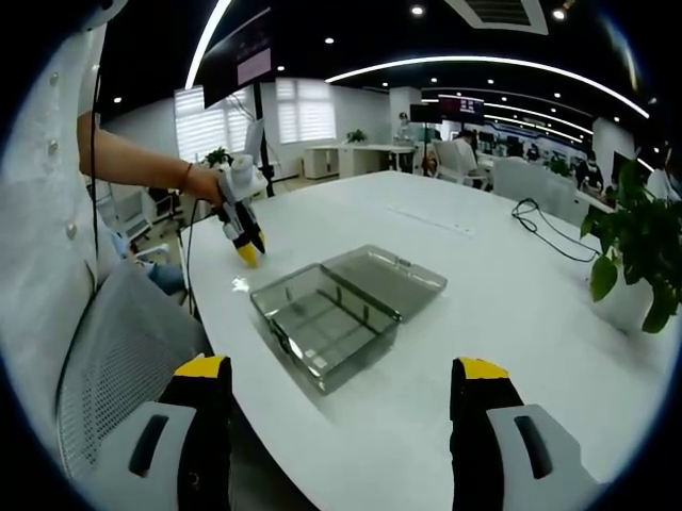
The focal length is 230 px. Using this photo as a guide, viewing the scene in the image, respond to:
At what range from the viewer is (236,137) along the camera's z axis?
13.224 ft

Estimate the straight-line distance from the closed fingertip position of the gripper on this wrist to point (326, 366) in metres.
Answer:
0.124

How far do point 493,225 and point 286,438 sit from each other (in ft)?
2.288

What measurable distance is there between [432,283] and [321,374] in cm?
21.5

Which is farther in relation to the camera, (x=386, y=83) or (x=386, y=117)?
(x=386, y=117)

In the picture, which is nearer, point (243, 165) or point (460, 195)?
point (243, 165)

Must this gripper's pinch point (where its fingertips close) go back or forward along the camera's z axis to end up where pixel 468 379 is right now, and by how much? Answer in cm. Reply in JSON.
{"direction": "back", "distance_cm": 4.4}

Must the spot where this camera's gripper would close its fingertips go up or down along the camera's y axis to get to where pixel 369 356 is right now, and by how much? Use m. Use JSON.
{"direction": "down", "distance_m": 0.040}

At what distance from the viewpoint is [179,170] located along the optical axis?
0.978 feet

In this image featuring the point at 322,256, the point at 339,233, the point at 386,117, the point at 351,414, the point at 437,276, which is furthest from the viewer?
the point at 386,117

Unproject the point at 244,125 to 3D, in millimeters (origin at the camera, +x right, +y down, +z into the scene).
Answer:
(-2162, -3022, 4020)

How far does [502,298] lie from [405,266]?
0.179m

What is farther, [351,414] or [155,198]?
[155,198]

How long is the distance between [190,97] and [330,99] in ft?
11.635

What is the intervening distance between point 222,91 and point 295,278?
1.072m

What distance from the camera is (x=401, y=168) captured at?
3.922m

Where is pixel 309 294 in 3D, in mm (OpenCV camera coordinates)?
(-50, 52, 345)

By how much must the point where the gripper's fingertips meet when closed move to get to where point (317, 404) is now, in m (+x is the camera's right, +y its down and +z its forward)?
(-0.029, 0.084, 0.069)

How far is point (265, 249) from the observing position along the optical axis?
0.489 meters

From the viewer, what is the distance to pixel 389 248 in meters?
0.460

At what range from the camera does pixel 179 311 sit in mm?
266

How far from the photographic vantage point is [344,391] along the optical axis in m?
0.207

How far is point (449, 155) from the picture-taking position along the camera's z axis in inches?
71.15

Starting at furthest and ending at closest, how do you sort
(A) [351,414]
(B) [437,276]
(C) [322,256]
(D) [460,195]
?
(D) [460,195]
(C) [322,256]
(B) [437,276]
(A) [351,414]

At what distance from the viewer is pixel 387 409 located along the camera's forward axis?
7.28 inches

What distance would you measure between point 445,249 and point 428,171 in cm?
380.3

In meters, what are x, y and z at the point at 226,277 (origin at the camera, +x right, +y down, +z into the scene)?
(-0.225, 0.032, 0.399)
